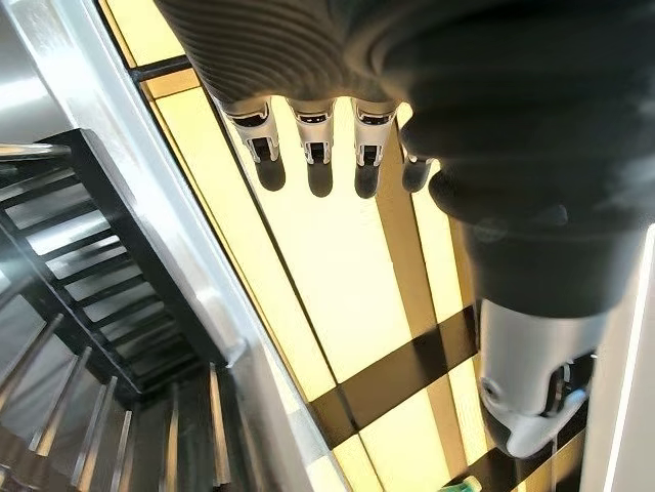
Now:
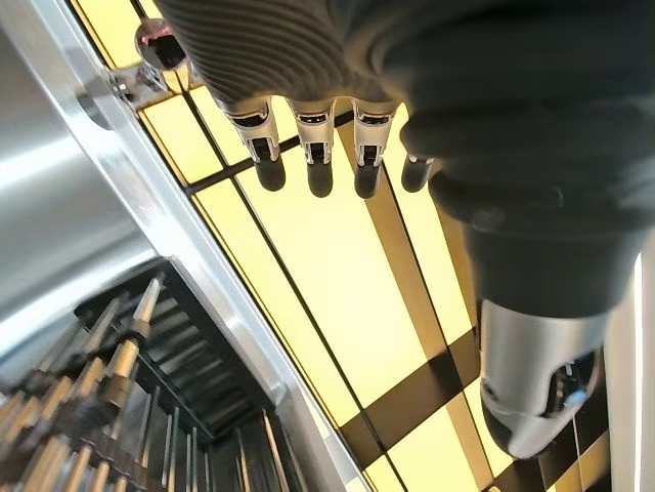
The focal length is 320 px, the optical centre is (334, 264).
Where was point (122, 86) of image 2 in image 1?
out of view
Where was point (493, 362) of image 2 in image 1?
on the gripper
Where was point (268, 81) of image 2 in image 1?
on the gripper
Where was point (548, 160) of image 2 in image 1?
on the gripper
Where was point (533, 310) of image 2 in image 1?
on the gripper
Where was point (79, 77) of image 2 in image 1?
out of view
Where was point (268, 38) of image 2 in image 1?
on the gripper
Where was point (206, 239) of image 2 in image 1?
[151, 130]
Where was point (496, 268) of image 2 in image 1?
on the gripper
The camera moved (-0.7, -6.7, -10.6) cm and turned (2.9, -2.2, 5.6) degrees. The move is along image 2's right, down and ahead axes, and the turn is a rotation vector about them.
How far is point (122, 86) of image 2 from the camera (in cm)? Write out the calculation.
In image 1: out of view, so can't triangulate
Depth by eye ≈ 42.0 cm
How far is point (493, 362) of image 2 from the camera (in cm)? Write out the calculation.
In image 1: it moves with the camera, so can't triangulate
Depth by eye ≈ 8.0 cm
